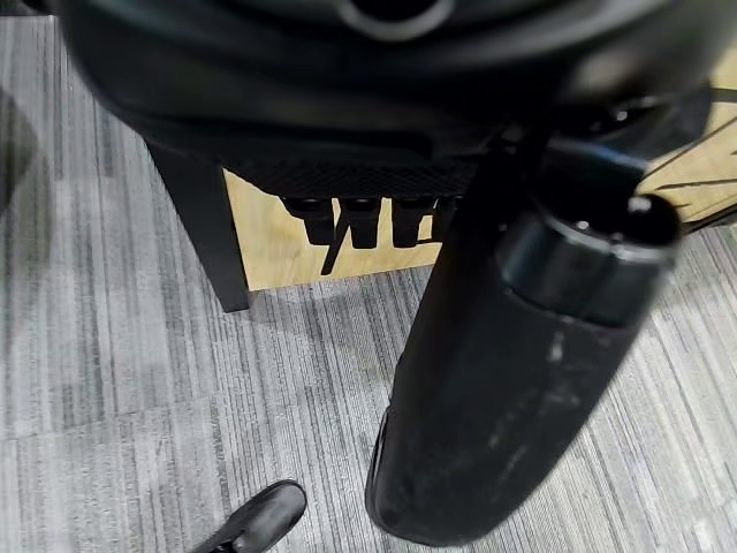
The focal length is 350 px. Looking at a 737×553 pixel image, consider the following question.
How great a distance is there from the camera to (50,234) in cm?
57.4

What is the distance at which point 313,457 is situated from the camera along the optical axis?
1.907ft

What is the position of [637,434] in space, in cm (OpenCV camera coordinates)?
(54.5, 31.2, 75.6)

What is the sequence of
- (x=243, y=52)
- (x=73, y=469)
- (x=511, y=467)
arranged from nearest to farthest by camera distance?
(x=243, y=52) < (x=511, y=467) < (x=73, y=469)

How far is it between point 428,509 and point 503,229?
6.3 centimetres

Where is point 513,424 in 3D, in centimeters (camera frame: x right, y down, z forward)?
(2.2, 2.3, 5.9)

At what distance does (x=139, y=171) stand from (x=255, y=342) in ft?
1.267

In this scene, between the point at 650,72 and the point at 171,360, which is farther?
the point at 171,360

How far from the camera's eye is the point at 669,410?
31.45 inches

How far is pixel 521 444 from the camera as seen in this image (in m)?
0.061

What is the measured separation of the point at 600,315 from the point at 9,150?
2.971 ft

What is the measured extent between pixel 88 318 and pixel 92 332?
0.96 inches

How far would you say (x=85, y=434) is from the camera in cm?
51.2

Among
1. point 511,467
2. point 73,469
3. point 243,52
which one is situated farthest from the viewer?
point 73,469

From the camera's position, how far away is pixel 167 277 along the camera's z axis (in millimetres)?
604

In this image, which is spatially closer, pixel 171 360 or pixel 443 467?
pixel 443 467

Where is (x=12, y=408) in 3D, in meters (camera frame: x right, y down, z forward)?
(-0.544, 0.170, 0.496)

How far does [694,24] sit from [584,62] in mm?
13

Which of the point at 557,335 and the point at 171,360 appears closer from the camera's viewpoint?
the point at 557,335

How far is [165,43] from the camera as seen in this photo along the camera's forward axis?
4.2cm

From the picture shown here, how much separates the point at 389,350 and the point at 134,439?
42.6cm

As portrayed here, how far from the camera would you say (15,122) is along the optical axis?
603 millimetres

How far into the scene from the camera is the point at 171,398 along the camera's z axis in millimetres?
554
